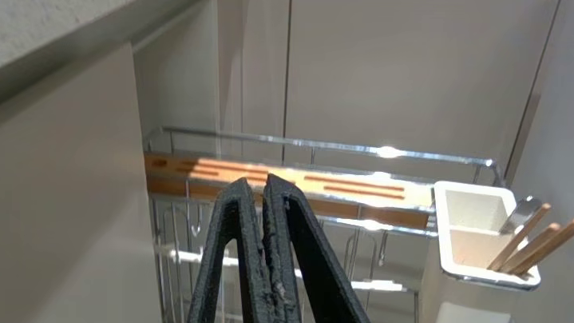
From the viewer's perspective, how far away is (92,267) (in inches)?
13.83

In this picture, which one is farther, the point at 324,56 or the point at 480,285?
the point at 324,56

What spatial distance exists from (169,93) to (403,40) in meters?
0.314

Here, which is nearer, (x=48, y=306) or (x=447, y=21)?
(x=48, y=306)

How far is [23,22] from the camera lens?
0.723 ft

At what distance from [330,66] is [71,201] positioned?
49.1cm

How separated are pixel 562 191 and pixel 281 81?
37.3cm

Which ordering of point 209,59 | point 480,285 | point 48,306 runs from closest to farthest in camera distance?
point 48,306
point 480,285
point 209,59

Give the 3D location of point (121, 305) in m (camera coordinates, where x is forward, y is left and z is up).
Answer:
(0.414, 0.140, -0.121)

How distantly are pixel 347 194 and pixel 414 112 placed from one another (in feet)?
0.722

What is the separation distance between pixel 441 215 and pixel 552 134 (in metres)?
0.165

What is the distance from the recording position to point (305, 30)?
72.4 centimetres

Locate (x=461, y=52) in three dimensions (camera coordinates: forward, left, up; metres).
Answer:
(0.715, -0.216, 0.136)

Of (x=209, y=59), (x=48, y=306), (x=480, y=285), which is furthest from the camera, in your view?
(x=209, y=59)

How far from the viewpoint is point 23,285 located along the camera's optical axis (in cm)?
26.9

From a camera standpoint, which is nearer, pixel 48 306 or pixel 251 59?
pixel 48 306

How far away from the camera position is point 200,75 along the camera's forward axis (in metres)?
0.698

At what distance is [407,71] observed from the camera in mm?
733

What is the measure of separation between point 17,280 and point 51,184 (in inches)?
2.33

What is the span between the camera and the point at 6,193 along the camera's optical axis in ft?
0.815

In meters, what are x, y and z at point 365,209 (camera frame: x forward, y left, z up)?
(0.588, -0.083, -0.055)

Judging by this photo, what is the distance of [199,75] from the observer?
69.8cm

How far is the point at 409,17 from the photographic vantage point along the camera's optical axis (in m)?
0.703
